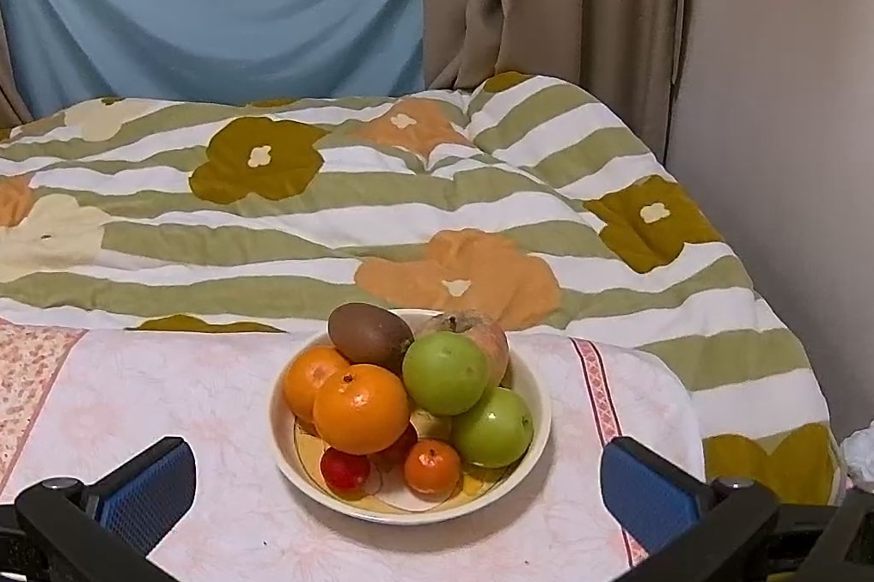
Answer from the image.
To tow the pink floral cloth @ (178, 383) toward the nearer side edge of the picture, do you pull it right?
No
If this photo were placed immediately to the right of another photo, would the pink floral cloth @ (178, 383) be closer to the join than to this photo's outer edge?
Yes
